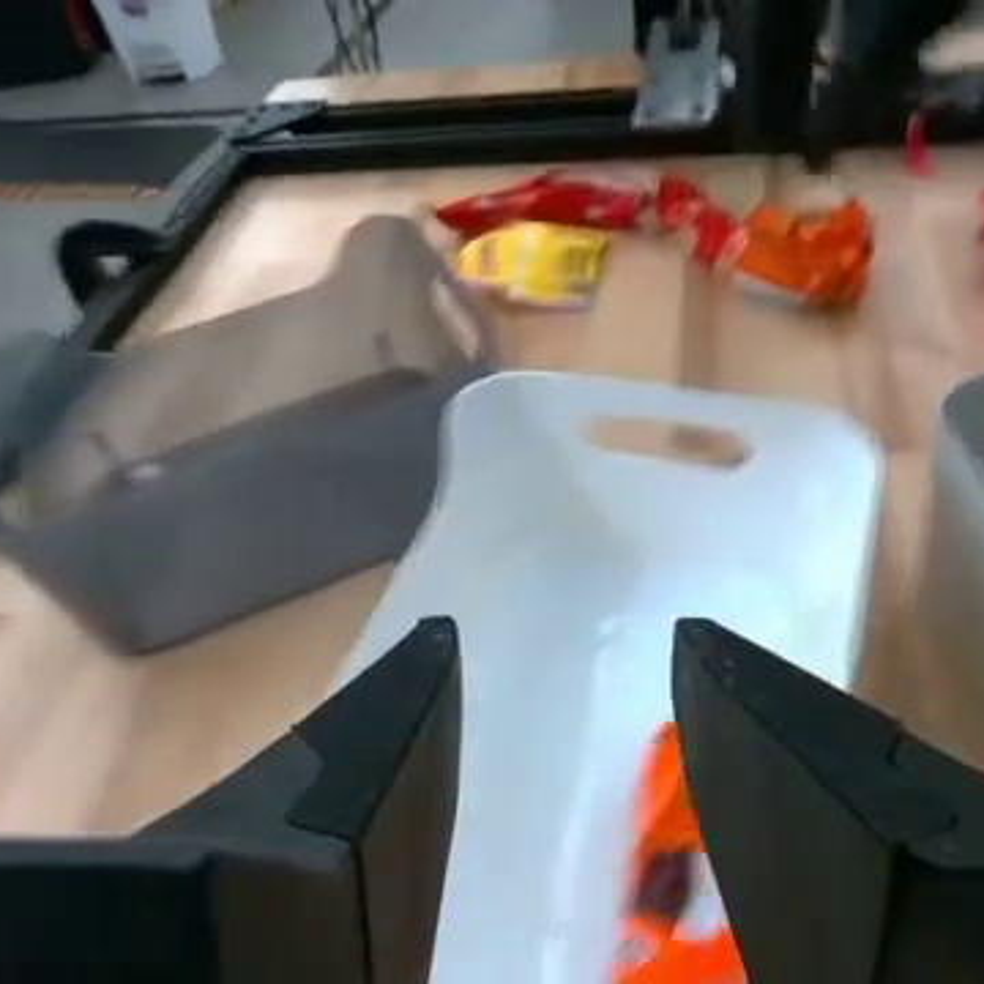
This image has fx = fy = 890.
<question>Measured only along the gripper's pointing direction, how far away from the fingertips is the translucent grey bin seen at <203, 474>?
1. 18.5 cm
2. 9.0 cm
3. 38.2 cm</question>
<answer>1</answer>
<question>The white tray seen at <586, 542>: left or right of the hand?
1. left
2. right</question>
<answer>2</answer>
<question>Compute the distance along the gripper's forward axis from the finger tips to the white tray seen at <586, 542>.
1. 32.0 cm
2. 22.5 cm
3. 45.4 cm</question>
<answer>2</answer>
<question>Operator check: the translucent grey bin seen at <203, 474> left or right of TCP?
1. left
2. right</question>
<answer>1</answer>
